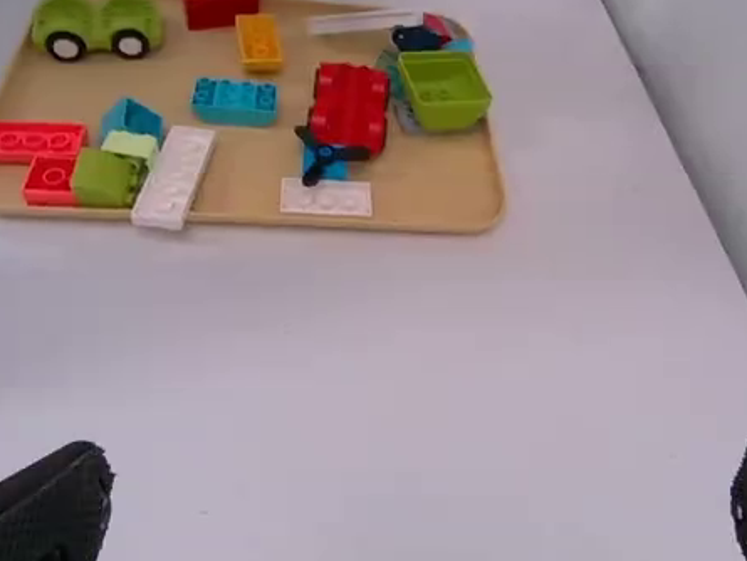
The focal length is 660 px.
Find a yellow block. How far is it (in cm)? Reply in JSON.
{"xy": [259, 37], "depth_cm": 55.8}
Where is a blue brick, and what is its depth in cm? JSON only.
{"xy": [225, 101], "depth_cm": 50.6}
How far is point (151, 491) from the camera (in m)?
0.347
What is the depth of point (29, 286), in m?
0.407
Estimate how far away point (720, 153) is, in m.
0.579
